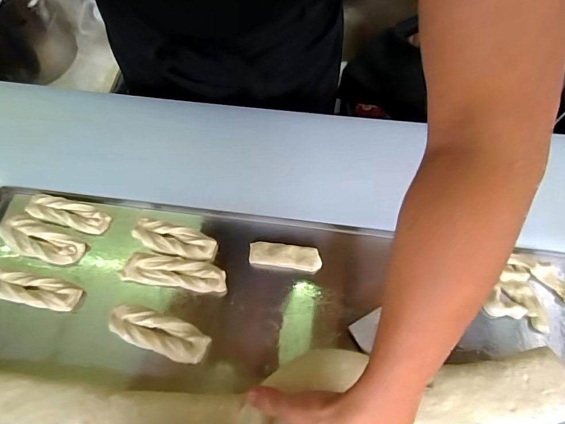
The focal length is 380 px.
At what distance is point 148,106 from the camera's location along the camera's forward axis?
0.696 metres

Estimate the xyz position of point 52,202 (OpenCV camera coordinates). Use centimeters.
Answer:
(-32.7, -1.4, 54.3)

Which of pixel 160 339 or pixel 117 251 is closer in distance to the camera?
pixel 160 339

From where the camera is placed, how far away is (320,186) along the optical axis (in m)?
0.607

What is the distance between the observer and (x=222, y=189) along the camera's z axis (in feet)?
2.228

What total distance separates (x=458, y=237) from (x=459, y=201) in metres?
0.023

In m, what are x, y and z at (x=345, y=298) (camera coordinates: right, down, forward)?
(0.112, 0.155, 0.681)

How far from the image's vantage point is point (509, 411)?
1.310ft

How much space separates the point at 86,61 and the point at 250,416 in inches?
46.59

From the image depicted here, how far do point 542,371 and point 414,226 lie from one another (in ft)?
0.970

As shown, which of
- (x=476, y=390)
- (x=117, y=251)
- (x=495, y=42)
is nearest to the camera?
(x=495, y=42)

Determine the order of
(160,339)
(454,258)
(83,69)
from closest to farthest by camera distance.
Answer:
(454,258), (160,339), (83,69)

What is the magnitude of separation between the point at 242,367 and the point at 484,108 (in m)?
0.787

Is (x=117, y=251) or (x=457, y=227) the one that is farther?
(x=117, y=251)

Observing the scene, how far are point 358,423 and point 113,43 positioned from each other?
2.129 ft

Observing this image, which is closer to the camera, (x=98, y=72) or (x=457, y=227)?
(x=457, y=227)

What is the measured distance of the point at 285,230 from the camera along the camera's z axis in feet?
2.559

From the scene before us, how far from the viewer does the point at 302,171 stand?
0.626m

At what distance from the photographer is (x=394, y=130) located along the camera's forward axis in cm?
51.9

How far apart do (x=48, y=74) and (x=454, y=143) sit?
1.345 meters

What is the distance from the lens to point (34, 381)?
0.433m

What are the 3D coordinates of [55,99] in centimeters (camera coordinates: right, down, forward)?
(-40.0, -19.7, 67.1)

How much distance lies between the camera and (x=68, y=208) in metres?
0.538
